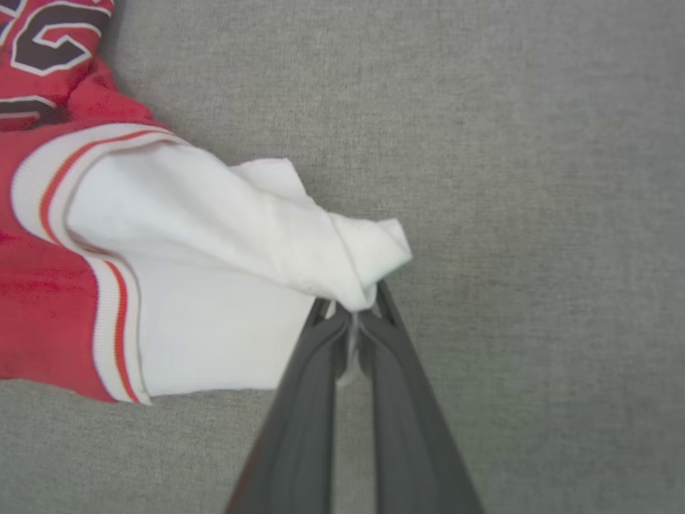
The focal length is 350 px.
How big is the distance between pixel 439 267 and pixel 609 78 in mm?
117

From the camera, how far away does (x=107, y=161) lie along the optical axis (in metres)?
0.114

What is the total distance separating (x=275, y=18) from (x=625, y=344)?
218 millimetres

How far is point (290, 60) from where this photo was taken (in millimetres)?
168

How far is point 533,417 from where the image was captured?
0.132m

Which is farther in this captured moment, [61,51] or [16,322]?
[61,51]

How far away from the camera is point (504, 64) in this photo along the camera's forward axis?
0.507 feet

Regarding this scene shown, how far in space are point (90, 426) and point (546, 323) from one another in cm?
20.5

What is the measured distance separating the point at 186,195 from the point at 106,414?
11.5 centimetres

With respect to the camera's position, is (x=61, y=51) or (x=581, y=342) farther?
(x=61, y=51)

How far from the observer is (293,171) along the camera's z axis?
137 mm

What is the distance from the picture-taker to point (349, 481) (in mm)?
134

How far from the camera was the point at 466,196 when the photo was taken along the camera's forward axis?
0.146 m

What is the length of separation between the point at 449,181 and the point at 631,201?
7.5 centimetres

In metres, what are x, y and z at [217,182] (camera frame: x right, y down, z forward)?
(-0.043, -0.025, 0.119)

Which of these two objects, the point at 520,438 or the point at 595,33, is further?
the point at 595,33

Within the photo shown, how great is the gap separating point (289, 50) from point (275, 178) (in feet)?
0.257

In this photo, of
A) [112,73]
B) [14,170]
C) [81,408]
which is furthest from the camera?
[112,73]

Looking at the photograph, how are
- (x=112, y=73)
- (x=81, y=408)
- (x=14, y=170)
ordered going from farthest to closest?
(x=112, y=73), (x=81, y=408), (x=14, y=170)

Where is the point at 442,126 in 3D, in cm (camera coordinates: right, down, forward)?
(4.4, -5.8, 15.2)

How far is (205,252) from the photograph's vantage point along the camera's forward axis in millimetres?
115

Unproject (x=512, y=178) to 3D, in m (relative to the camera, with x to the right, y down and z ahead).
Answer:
(0.072, -0.033, 0.145)

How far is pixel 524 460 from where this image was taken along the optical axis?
13.1 centimetres
